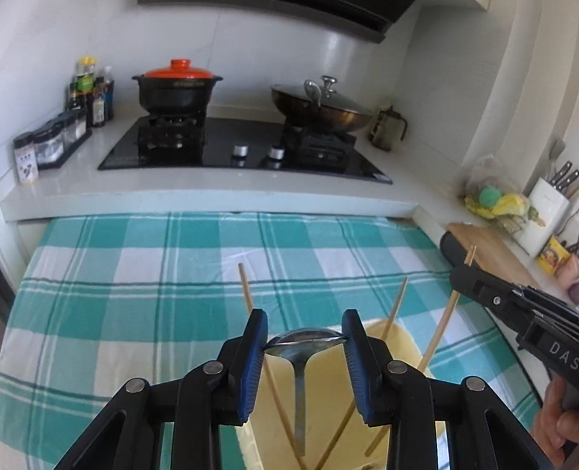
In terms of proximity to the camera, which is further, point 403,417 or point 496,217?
point 496,217

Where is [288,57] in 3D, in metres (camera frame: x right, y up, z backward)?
(-0.013, 0.667, -0.837)

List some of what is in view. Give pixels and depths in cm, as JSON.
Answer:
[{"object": "stove", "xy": [245, 150], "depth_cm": 58.5}, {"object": "pale yellow container", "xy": [408, 343], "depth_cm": 21.2}, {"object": "teal checked tablecloth", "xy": [133, 287], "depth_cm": 33.4}, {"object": "metal spoon", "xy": [303, 340], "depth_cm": 9.1}]

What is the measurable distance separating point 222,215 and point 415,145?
80.4 centimetres

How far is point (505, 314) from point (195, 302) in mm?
348

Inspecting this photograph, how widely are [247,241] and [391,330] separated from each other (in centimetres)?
30.7

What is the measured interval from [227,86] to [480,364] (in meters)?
1.09

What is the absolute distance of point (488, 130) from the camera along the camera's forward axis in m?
0.65

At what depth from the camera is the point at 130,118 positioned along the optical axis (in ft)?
2.46

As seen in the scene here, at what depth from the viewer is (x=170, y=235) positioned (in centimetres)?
43.2

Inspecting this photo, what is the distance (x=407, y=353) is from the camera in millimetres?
208

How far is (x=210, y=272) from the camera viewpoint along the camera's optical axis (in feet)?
1.29

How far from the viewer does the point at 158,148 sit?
0.57 m

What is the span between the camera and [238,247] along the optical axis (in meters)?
0.45

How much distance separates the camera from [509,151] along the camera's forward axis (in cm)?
66.9

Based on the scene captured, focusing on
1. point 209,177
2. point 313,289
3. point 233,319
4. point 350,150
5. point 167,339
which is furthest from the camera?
point 350,150

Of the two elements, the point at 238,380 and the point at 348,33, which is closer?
the point at 238,380

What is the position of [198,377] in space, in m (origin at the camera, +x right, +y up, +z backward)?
(-0.028, -0.043, -0.069)
